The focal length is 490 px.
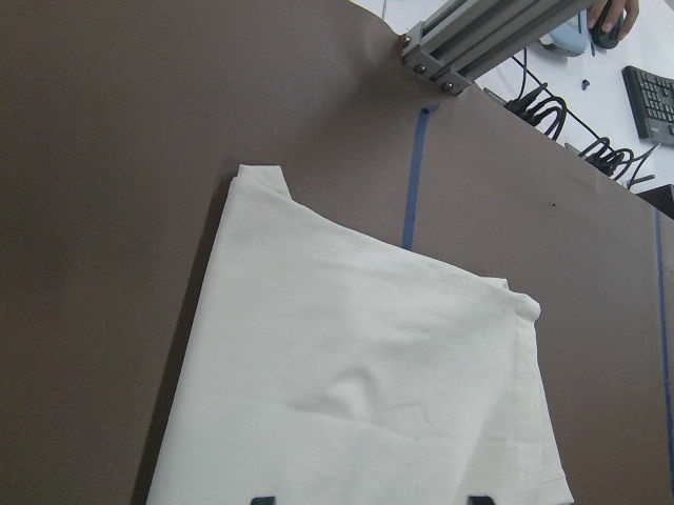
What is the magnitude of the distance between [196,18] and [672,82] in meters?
1.042

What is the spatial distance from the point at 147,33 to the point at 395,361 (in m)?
0.274

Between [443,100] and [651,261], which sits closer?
[443,100]

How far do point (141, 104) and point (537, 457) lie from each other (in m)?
0.403

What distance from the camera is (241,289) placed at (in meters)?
0.301

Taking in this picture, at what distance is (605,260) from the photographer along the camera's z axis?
54.3 cm

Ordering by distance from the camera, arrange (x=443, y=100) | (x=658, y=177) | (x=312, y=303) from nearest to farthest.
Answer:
(x=312, y=303), (x=443, y=100), (x=658, y=177)

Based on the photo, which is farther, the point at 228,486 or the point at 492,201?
the point at 492,201

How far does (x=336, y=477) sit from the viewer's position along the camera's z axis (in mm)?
310

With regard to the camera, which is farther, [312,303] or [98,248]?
[312,303]

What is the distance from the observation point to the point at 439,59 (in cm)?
41.1

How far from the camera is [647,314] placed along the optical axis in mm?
569

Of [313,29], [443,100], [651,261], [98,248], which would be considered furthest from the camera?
[651,261]

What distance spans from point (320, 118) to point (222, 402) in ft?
0.696

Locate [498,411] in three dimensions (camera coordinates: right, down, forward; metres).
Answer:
(0.131, 0.128, 0.399)

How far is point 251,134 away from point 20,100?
5.17 inches

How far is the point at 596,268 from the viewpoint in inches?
20.86

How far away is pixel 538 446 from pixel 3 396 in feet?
1.271

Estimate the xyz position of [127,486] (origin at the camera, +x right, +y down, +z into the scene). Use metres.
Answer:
(-0.106, 0.117, 0.246)

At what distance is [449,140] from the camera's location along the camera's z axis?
44.1cm

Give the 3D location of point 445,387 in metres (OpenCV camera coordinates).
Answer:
(0.083, 0.102, 0.376)

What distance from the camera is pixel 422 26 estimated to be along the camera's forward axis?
0.409 m

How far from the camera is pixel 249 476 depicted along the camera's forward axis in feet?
0.918
